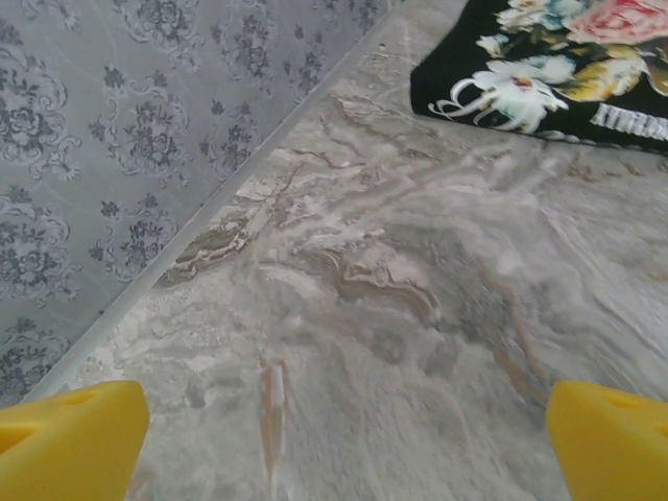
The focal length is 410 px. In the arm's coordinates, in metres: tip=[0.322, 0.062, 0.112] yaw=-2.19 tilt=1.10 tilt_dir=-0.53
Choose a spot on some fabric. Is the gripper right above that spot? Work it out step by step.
Fabric: pixel (567, 70)
Spot straight below the gripper: (385, 473)
Gap right in the image ≈ 0.124 m
Gap up in the image ≈ 0.202 m
Image right, in the arm's axes = (cos(yaw), sin(yaw)) = (cos(-2.19), sin(-2.19)) = (-0.580, -0.814)
Image up, in the arm's axes = (-sin(yaw), cos(yaw)) = (0.814, -0.580)
Move = gap right * image right + gap up * image up = 0.124 * (-0.580, -0.814) + 0.202 * (0.814, -0.580) = (0.093, -0.218) m
Target = tip + move = (0.322, 0.062) + (0.093, -0.218) = (0.415, -0.156) m
Distance to move = sqrt(0.093^2 + (-0.218)^2) = 0.237 m
Lined up (within 0.02 m)? 0.237 >= 0.02, so no
